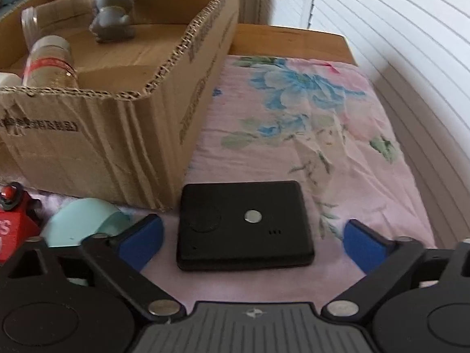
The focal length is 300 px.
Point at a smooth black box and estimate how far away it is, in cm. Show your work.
Pixel: (244, 225)
Edges: (178, 228), (309, 224)
Size in pixels = √((309 − 178)² + (228 − 224)²) = 131 px
Physical size ≈ 6.5 cm
Distance from the camera = focal length × physical size ÷ size in pixels = 300 × 6.5 ÷ 131 = 14.9 cm
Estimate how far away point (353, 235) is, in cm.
13.0
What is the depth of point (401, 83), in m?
0.364
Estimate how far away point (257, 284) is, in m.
0.132
